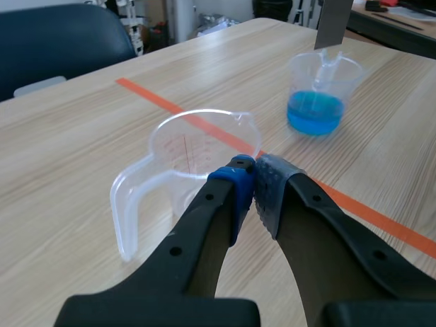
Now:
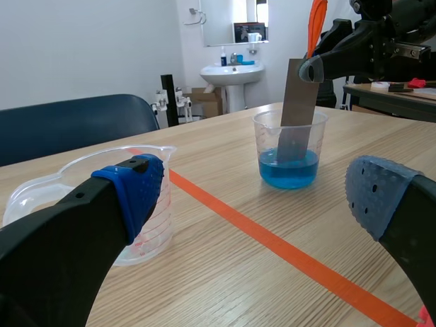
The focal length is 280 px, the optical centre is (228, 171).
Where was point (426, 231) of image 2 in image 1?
on the gripper
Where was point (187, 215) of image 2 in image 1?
hidden
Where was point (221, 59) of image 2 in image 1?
out of view
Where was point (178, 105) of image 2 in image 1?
[119, 3]
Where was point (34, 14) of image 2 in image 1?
out of view
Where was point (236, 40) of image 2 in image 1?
out of view
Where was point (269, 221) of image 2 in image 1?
[315, 171]
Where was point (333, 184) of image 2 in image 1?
[351, 128]
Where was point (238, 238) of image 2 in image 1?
hidden
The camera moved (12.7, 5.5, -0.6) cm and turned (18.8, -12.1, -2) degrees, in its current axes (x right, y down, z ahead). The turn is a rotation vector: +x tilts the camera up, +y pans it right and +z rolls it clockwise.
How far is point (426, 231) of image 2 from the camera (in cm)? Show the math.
Same point in image 1: it moves with the camera, so can't triangulate
Depth by eye ≈ 7.8 cm
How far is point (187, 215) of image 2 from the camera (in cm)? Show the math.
Same point in image 1: hidden, so can't triangulate
Depth by eye ≈ 31.7 cm
